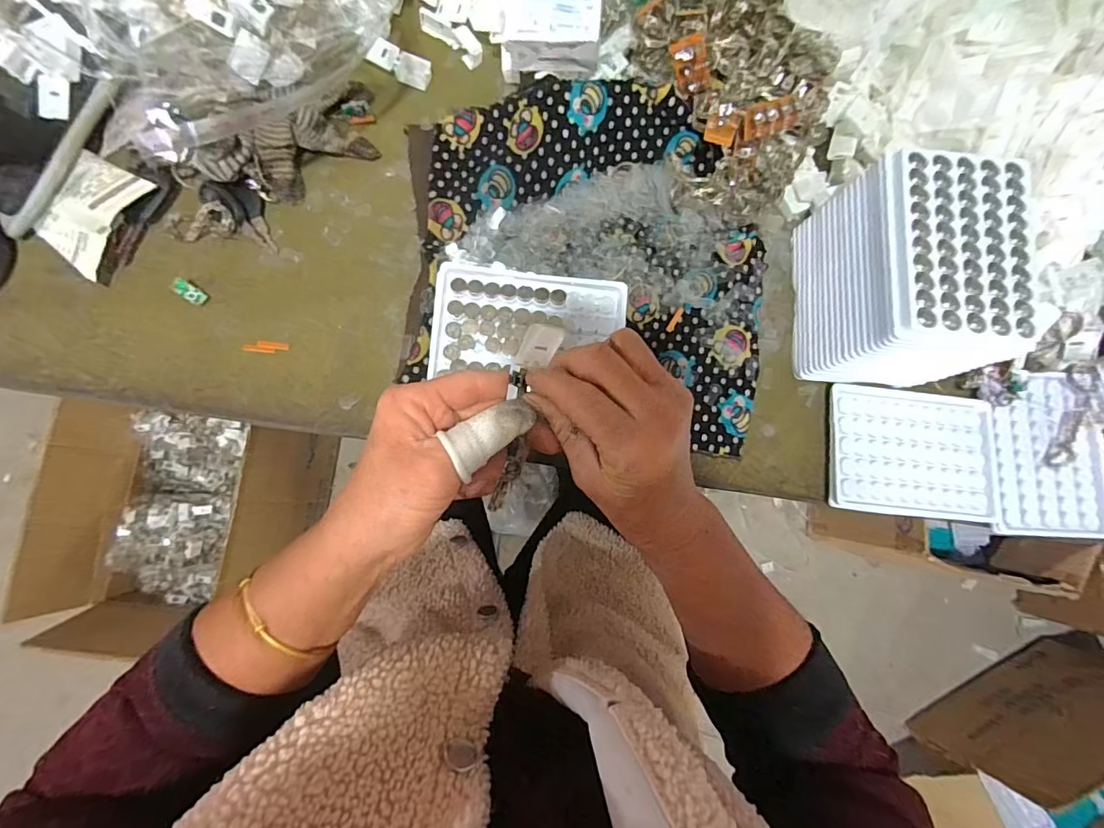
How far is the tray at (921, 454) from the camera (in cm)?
37.5
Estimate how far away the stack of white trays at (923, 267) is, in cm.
34.6
